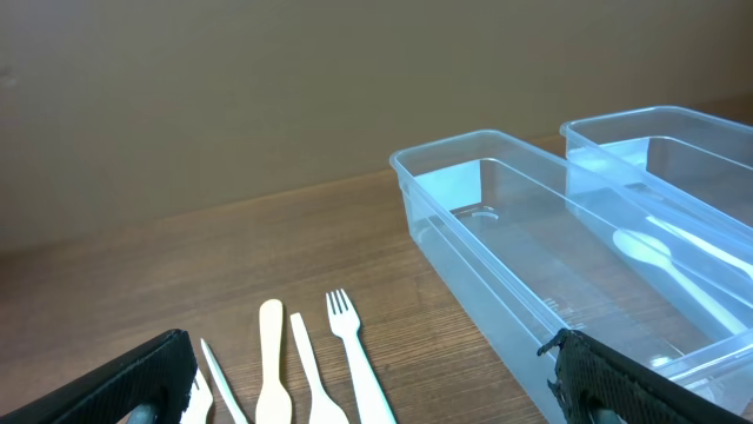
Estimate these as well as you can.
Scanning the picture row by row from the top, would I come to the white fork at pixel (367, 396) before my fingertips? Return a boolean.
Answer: false
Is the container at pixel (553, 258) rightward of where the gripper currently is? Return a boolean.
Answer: true
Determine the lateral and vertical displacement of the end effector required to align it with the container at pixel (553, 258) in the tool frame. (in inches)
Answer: right by 6.9 inches, down by 5.3 inches
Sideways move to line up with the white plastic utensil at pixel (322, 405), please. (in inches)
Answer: left by 1.5 inches
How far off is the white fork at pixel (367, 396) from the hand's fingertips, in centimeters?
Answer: approx. 21.0 centimeters
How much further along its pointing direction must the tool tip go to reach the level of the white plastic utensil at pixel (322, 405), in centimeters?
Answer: approx. 11.7 centimeters
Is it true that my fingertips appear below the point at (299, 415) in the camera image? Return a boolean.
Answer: false
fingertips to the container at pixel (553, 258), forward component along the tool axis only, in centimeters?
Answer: approx. 25.1 centimeters
